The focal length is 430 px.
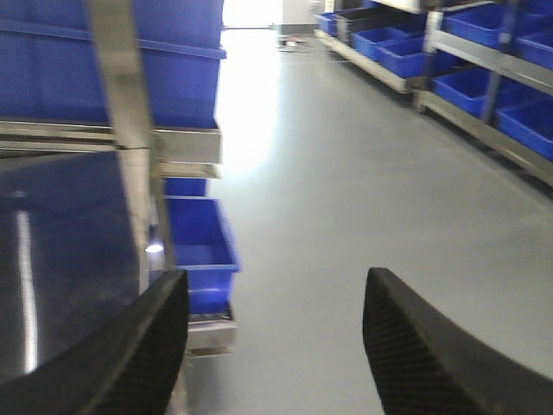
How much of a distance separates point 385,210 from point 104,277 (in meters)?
1.71

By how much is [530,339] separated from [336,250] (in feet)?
2.38

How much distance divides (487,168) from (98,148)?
2193mm

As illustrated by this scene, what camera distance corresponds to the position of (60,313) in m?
0.43

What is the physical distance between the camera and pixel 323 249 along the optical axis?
1.78m

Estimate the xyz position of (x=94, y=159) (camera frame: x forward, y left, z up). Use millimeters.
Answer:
(709, 298, 56)

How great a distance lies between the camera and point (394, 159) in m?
2.47

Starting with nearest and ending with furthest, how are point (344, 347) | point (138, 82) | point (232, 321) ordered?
1. point (138, 82)
2. point (232, 321)
3. point (344, 347)

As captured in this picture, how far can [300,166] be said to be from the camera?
94.34 inches

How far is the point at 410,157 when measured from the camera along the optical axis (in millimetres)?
2489

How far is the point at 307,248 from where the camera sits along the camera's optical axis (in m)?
1.78

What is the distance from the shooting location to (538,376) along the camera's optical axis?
0.07m

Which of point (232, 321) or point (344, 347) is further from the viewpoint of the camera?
point (344, 347)

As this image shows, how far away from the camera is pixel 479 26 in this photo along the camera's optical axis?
8.734 ft

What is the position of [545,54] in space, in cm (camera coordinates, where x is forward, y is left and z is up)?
(219.2, -137.8, 70.8)

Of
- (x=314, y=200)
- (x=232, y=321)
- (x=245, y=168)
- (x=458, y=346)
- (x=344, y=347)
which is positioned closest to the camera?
(x=458, y=346)

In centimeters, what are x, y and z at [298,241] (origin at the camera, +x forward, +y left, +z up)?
(182.1, -9.9, -20.6)

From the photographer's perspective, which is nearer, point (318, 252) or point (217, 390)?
point (217, 390)

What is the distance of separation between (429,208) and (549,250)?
50.1 cm

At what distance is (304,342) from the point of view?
1371 millimetres

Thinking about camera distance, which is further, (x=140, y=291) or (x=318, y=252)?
(x=318, y=252)

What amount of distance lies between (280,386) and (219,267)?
0.42m

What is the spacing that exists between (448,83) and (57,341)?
3.11 meters
